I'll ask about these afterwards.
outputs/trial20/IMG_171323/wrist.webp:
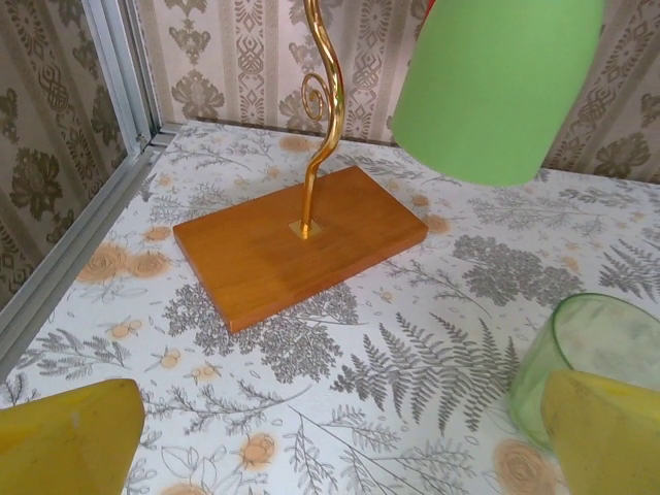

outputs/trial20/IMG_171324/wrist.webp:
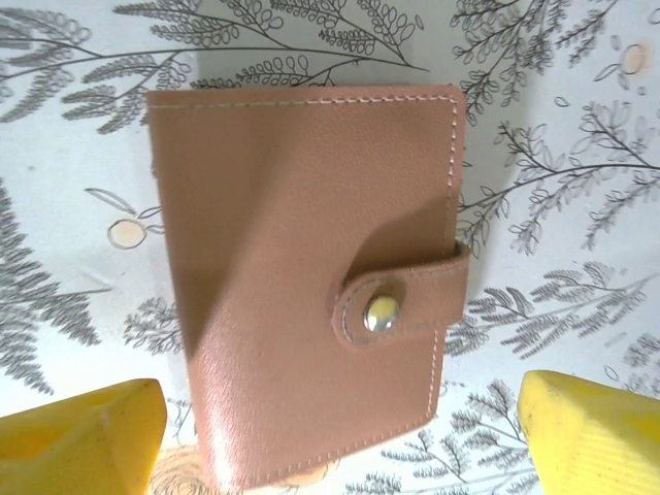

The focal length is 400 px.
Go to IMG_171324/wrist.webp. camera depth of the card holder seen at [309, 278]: 9 centimeters
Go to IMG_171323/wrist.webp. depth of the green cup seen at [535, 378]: 25 centimeters
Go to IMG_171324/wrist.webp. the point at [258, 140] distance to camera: 8 centimeters
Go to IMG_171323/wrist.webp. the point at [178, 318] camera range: 32 centimeters
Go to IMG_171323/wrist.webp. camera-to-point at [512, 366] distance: 32 centimeters
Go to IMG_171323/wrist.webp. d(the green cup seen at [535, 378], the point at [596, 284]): 20 centimeters
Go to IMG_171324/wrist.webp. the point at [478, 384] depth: 16 centimeters
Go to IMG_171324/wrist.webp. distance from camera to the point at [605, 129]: 13 centimeters
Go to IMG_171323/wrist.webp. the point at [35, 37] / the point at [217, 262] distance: 26 centimeters
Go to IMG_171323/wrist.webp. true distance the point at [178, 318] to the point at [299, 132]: 32 centimeters
